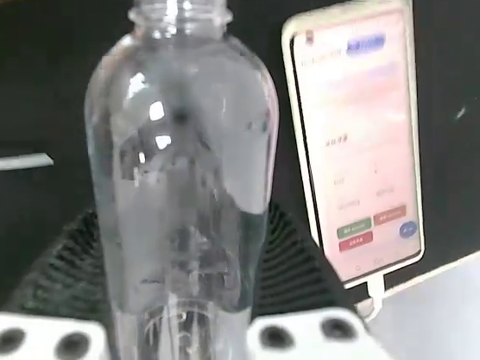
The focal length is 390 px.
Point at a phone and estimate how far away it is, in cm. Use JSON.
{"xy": [347, 51], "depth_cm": 22.1}
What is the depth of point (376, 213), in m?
0.248
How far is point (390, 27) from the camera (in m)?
0.224
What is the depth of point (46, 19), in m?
0.186
